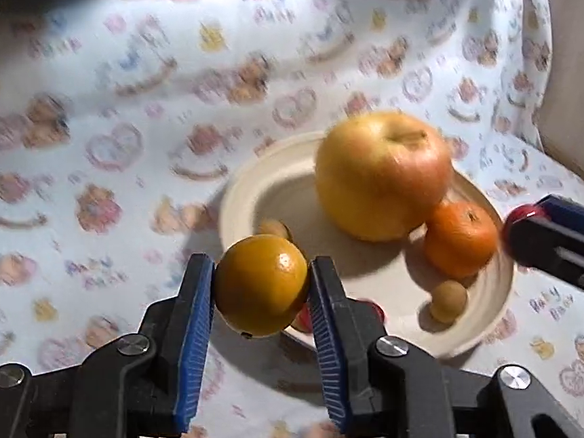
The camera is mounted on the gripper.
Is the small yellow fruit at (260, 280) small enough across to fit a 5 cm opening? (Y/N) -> Y
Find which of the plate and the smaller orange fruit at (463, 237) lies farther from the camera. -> The plate
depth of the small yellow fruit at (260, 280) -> 11.0 cm
